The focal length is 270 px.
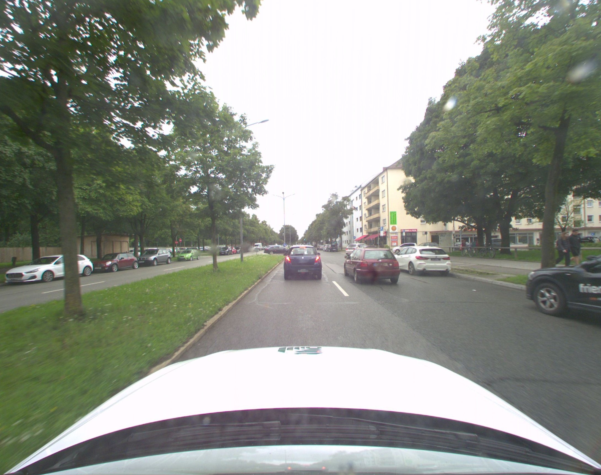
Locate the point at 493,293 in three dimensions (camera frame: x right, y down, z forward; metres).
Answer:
(5.92, 1.71, 8.25)

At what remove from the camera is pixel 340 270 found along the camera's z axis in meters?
15.6

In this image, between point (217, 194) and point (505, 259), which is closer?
point (217, 194)

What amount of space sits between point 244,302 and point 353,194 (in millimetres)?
73969

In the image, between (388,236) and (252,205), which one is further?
(388,236)

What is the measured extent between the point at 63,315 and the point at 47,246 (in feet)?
162

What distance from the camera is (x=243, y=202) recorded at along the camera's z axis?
1169 centimetres

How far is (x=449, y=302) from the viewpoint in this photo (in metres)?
6.93

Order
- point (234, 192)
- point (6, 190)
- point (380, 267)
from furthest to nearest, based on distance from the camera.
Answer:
point (6, 190), point (234, 192), point (380, 267)

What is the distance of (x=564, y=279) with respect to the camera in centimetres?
543

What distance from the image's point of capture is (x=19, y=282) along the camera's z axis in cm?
1356

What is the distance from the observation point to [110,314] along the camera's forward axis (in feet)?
15.9

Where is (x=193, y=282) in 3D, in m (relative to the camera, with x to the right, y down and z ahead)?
(-3.92, 1.64, 9.61)

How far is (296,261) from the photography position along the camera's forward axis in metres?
11.3

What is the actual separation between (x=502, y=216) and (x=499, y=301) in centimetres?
1710

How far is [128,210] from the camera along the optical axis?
21807mm

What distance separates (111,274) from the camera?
58.8ft

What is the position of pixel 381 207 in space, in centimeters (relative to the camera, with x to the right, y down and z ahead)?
(1605, -573, 5319)

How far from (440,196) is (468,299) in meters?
14.1

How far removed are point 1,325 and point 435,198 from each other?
2444 centimetres

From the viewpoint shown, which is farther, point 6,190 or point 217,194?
point 6,190

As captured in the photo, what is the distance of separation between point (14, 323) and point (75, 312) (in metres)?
0.86

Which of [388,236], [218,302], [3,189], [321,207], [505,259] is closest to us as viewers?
[218,302]
